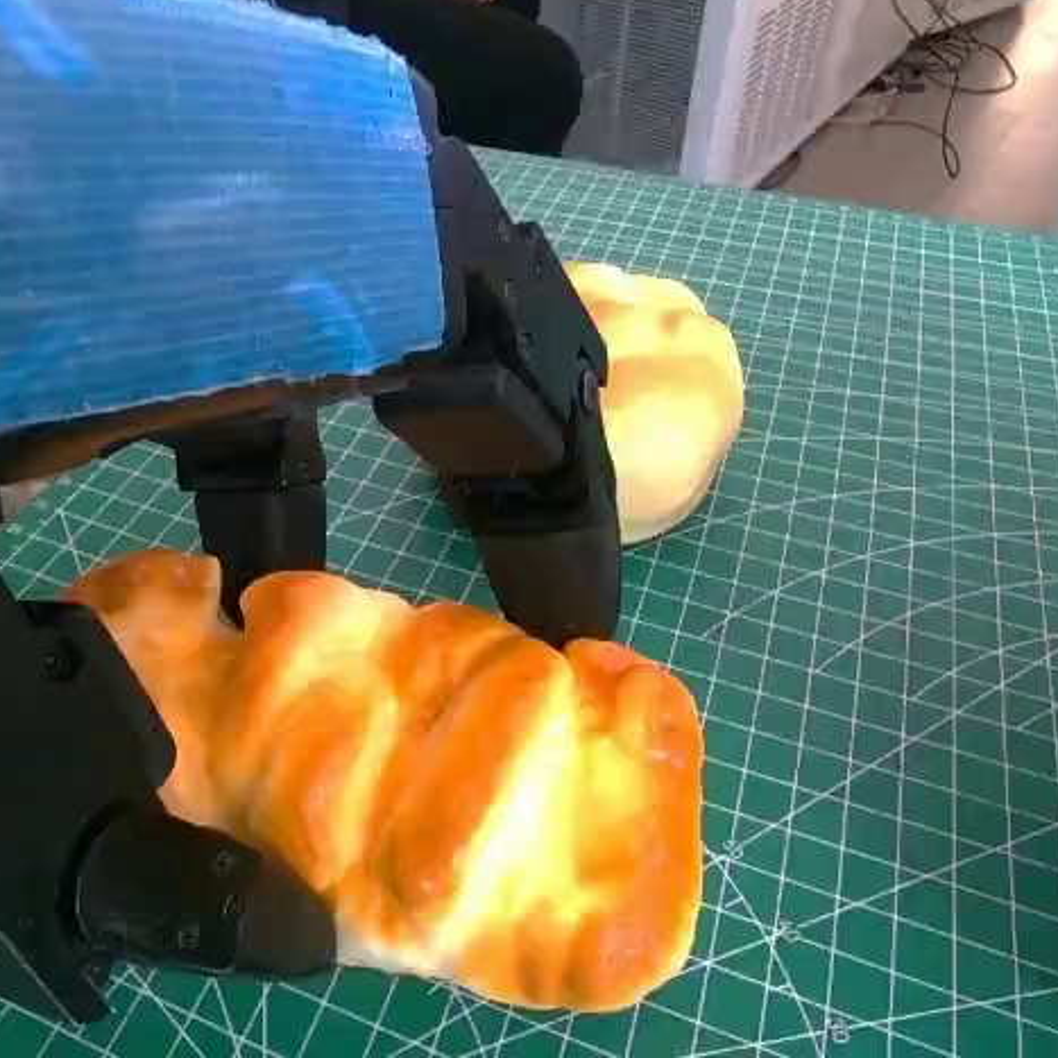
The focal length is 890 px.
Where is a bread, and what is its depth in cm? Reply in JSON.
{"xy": [671, 402], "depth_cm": 19.4}
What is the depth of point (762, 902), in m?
0.15
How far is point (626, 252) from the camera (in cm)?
31.6
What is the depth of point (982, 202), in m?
1.81
